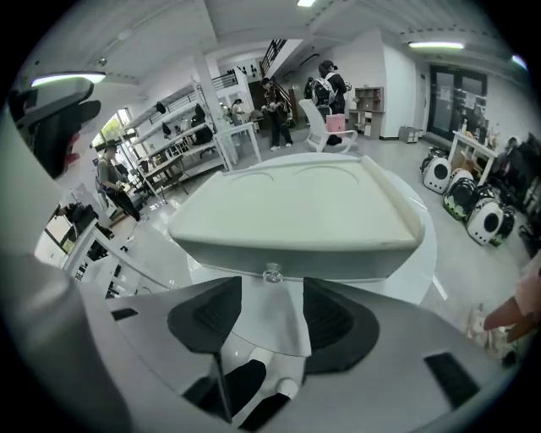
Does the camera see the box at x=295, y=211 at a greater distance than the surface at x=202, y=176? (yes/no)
no

